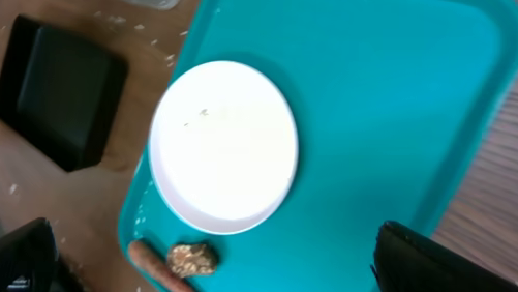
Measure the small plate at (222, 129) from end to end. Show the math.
Physical size ~ 18.6 cm
Edges: (223, 61), (223, 233)
Size in pixels = 233 - 61 = 172 px
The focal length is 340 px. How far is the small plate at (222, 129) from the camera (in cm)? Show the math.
Depth = focal length * physical size / size in pixels = 340 * 18.6 / 172 = 36.8 cm
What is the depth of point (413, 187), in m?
0.285
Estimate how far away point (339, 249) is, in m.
0.313
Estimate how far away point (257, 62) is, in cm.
37.0
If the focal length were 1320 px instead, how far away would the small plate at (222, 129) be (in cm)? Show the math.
Depth = focal length * physical size / size in pixels = 1320 * 18.6 / 172 = 142.7 cm
